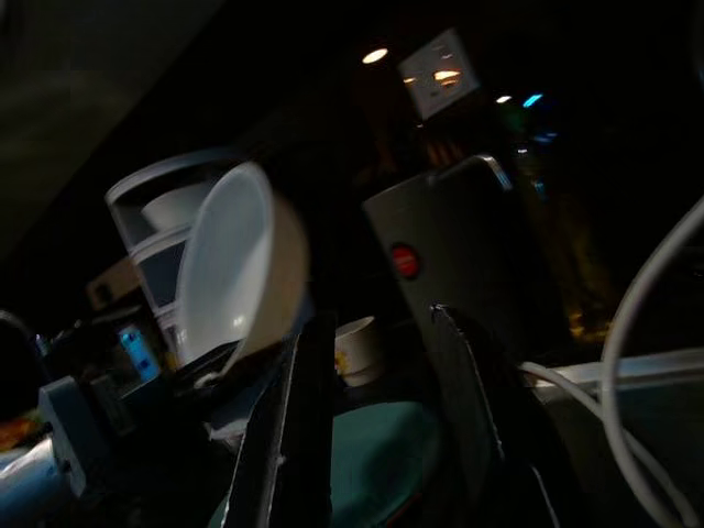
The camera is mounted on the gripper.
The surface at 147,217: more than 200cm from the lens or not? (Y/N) N
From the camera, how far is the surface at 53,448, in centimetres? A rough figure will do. ~25cm
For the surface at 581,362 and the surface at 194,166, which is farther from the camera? the surface at 194,166
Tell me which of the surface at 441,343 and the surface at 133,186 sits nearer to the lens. the surface at 441,343
